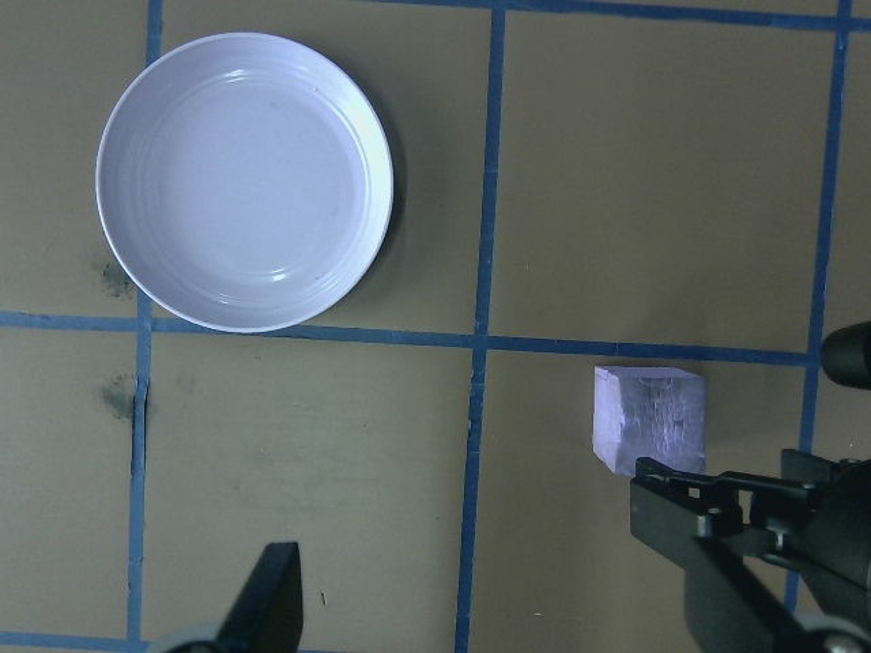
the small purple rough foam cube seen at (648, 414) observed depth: 40 centimetres
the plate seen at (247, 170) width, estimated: 20 centimetres
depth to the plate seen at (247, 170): 44 centimetres
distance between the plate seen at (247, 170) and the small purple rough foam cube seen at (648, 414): 32 centimetres
